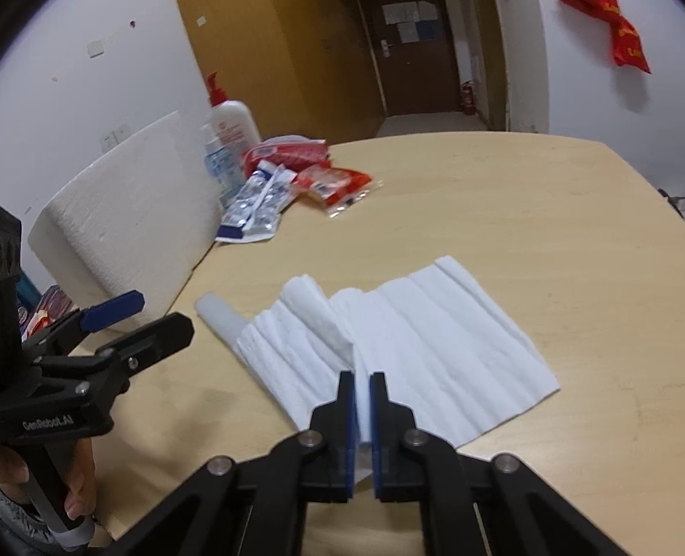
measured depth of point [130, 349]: 0.106 m
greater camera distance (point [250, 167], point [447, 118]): Point [447, 118]
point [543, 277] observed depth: 0.170 m
